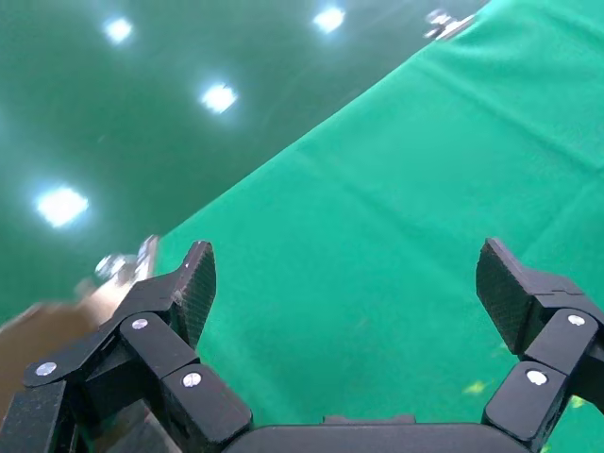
### In this image, which is closer: the point at column 1, row 34 or the point at column 41, row 282?
The point at column 41, row 282 is closest.

### Quick one: depth of the point at column 171, row 74 (cm)?
62.0 cm.

### depth of the point at column 394, row 259
(Unit: cm)
It's about 48.7 cm away.

### distance from camera to the point at column 26, row 28 (cm)?
66.0 cm, roughly.

